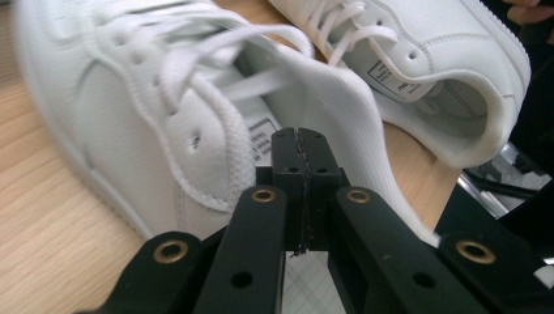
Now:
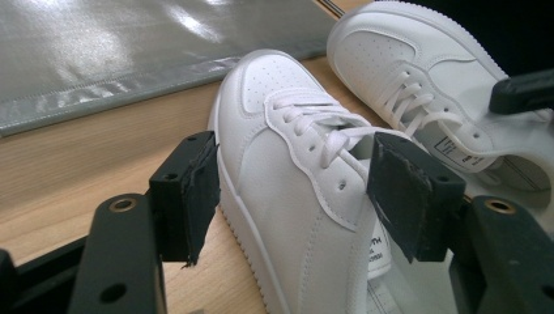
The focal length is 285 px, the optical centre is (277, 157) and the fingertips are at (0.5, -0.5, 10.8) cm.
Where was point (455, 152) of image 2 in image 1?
[390, 78]
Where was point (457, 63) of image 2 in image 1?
out of view
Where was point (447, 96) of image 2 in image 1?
[381, 3]
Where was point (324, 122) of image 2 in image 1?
[183, 32]
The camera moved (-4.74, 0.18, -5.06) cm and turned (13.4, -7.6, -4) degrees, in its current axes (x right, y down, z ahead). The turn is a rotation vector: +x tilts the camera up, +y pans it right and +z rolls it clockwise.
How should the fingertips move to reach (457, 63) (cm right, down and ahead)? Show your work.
Same point in image 1: out of view, so can't triangulate
Depth by eye ≈ 25.2 cm
Right of the camera ≈ 16.2 cm
Down from the camera ≈ -8.4 cm
Offset = (right, down, depth) - fingertips = (16.2, -8.4, 25.2) - (0.5, -0.5, 10.8) = (15.7, -7.9, 14.4) cm
If I closed now, would that point be between the fingertips? no
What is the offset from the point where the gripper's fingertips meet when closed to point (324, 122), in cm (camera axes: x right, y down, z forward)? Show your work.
Same point in image 1: (183, 32)
Lens distortion: small
With the camera's turn undone = (183, 32) rotated by (-13.4, 7.6, 4) degrees = (234, 104)
Parallax in x = 234 - 324 = -90 px
Pixels from centre = 234 - 277 = -43 px
Depth = (focal length * move right - pixels from centre * move ahead) / parallax = (285 * (-4.74) - (-43) * (-5.06)) / (-90) = (-1350.9 - 217.58) / (-90) = -1568.48 / (-90) = 17.4 cm
Right of the camera = (x - centre x) * depth / focal length = (324 - 277) * 17.4 / 285 = 2.9 cm
Down from the camera = (y - centre y) * depth / focal length = (122 - 157) * 17.4 / 285 = -2.1 cm
Offset = (right, down, depth) - fingertips = (2.9, -2.1, 17.4) - (0.5, -0.5, 10.8) = (2.4, -1.6, 6.6) cm
If I closed now, would that point be between the fingertips? no
